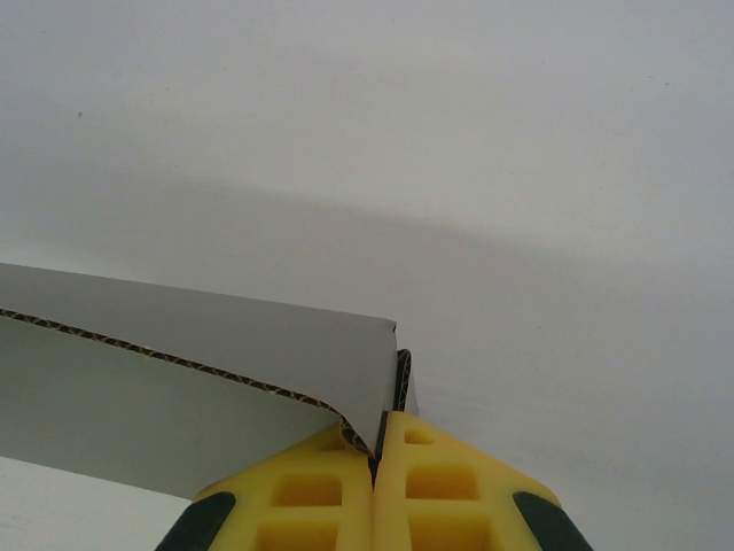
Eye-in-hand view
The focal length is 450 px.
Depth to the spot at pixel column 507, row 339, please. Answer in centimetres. 20 centimetres
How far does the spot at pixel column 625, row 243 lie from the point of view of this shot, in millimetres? 215 millimetres
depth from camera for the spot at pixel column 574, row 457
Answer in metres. 0.18 metres
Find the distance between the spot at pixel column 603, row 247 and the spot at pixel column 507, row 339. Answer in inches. 3 inches
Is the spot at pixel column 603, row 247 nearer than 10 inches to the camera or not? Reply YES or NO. YES
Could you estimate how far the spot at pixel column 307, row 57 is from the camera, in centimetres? 28 centimetres
